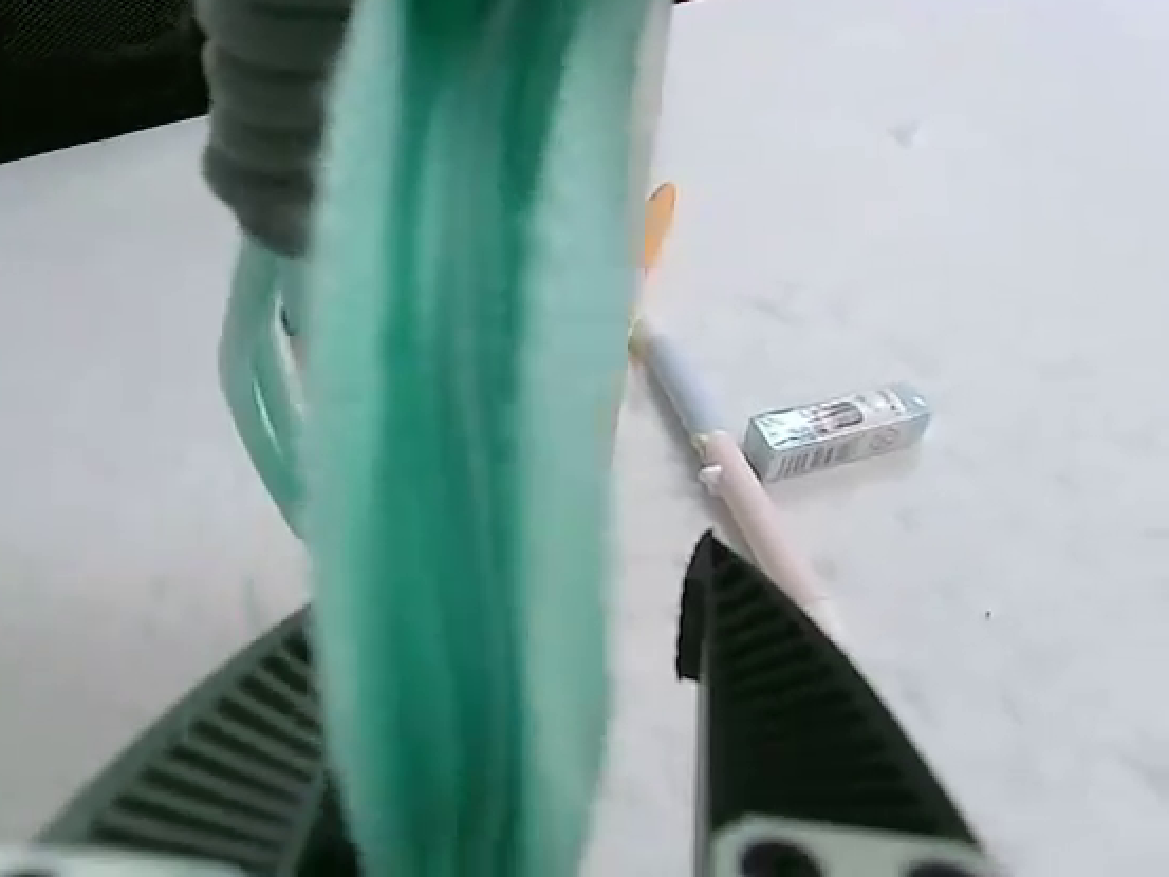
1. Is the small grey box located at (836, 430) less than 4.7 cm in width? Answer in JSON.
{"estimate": true}
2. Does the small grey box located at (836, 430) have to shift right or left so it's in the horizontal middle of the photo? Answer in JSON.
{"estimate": "left"}
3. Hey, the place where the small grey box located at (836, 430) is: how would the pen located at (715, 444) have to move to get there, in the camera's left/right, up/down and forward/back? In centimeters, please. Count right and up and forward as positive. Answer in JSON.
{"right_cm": 3.8, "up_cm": 0.5, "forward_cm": -0.2}
